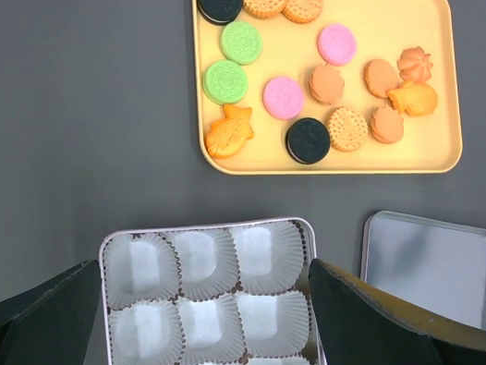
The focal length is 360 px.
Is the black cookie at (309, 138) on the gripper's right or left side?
Right
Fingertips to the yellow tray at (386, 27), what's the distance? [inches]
16 in
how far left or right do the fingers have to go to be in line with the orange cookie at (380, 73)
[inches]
8 in right
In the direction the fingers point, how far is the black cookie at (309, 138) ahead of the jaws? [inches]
9 in
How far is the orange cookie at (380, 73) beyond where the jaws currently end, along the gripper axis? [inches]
12 in
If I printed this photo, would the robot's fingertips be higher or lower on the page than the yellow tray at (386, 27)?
Lower
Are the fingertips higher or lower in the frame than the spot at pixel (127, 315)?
Higher
